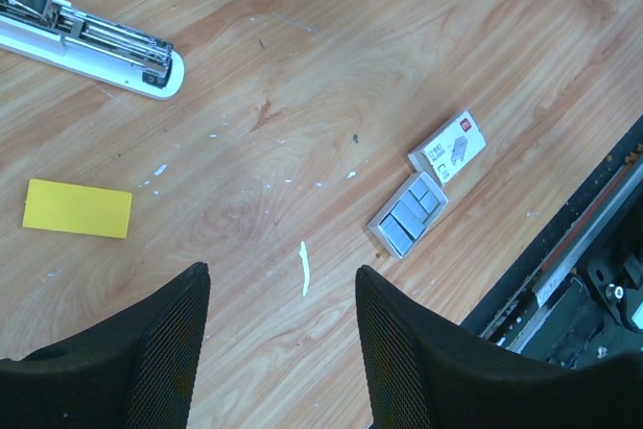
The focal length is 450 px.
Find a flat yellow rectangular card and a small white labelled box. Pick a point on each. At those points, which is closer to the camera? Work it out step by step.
Flat yellow rectangular card: pixel (77, 209), depth ~ 23.1 cm
Small white labelled box: pixel (450, 146), depth ~ 31.8 cm
Depths: 23.1 < 31.8
Answer: flat yellow rectangular card
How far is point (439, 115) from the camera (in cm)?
33.9
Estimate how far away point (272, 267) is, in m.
0.28
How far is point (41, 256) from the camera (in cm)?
23.4
